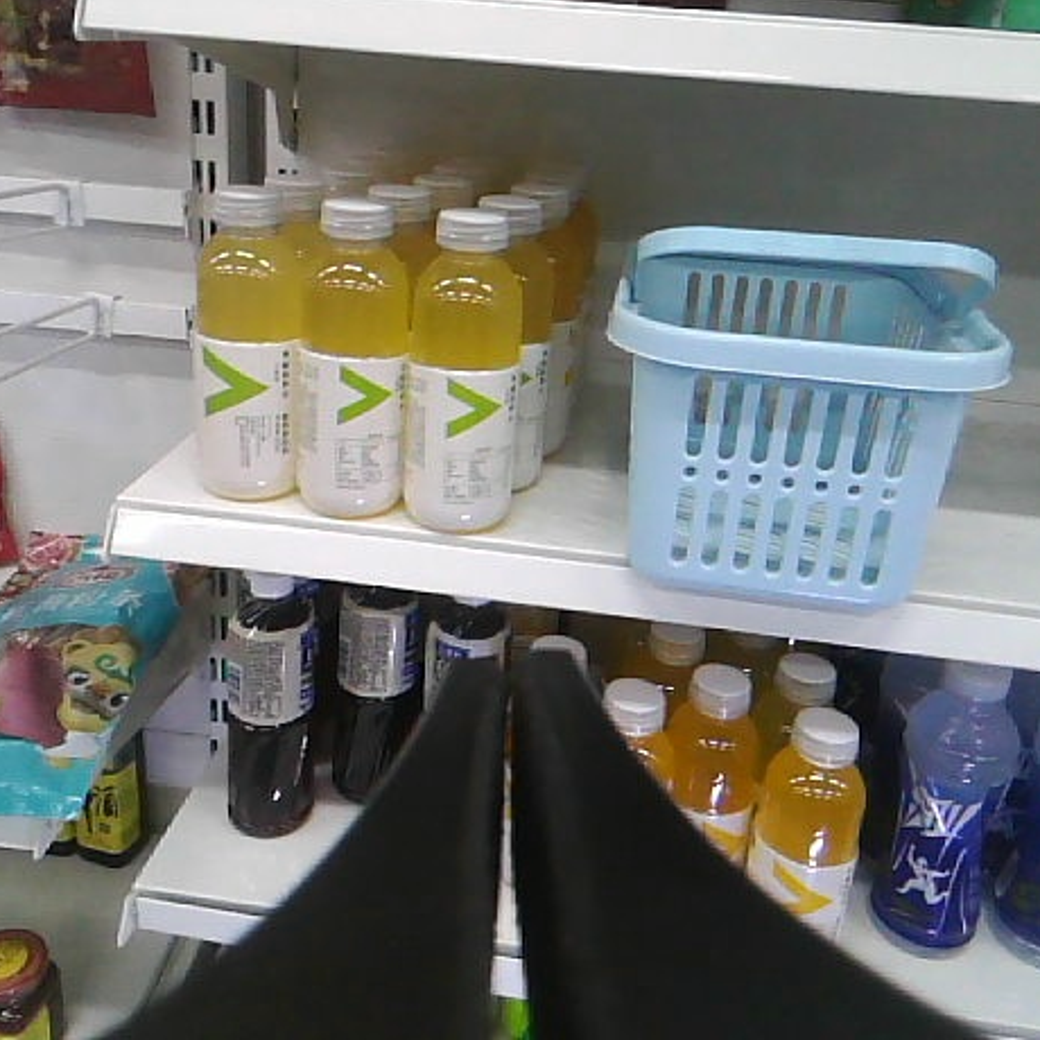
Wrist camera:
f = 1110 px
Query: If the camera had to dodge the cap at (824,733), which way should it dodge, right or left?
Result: Left
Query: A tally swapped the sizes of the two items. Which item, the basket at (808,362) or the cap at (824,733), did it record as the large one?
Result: The cap
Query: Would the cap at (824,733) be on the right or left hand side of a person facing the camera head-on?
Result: Left
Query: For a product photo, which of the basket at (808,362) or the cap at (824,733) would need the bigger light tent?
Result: The basket
